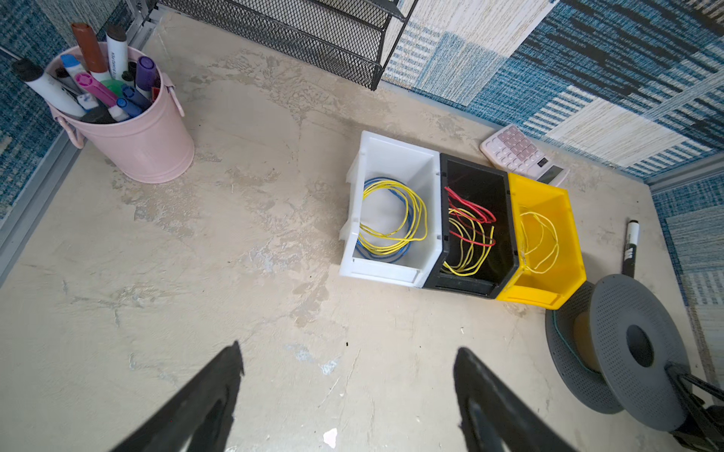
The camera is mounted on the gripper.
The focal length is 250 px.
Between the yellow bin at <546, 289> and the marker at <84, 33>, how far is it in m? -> 0.639 m
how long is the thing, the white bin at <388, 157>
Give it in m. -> 0.184 m
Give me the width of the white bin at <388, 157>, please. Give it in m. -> 0.121 m
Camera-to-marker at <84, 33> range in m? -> 0.227 m
